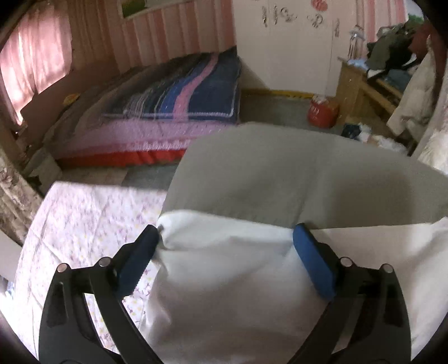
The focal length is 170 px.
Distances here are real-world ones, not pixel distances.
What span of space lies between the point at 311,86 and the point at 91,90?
9.612 ft

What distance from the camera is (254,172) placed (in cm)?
12.7

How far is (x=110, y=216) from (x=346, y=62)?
1856 millimetres

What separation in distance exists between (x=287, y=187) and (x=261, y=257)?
2.07 inches

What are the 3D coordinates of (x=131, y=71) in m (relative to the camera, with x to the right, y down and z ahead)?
(-1.356, -1.583, 1.917)

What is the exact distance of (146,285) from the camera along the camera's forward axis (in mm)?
111

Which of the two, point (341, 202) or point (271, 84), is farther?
point (271, 84)

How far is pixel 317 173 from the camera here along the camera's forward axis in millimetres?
125

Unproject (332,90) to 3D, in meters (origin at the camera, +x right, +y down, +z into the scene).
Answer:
(1.474, -1.211, 1.782)

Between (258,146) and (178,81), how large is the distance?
1193mm

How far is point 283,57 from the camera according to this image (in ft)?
5.31

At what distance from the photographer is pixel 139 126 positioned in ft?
3.05

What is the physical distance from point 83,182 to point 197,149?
5.415ft

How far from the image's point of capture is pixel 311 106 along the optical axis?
149.5 centimetres

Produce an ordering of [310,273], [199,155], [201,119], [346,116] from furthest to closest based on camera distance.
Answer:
[346,116]
[201,119]
[199,155]
[310,273]

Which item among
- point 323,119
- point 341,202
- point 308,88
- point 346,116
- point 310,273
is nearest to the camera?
point 310,273

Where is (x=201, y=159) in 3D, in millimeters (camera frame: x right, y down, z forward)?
(-19, -16, 139)

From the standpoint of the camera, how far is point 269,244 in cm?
10.0

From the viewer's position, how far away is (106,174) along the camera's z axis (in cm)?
123.2

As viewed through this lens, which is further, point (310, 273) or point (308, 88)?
point (308, 88)

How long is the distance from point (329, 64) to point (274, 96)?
2.993 feet

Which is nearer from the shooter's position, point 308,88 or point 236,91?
point 236,91

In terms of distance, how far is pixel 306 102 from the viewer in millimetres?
1893
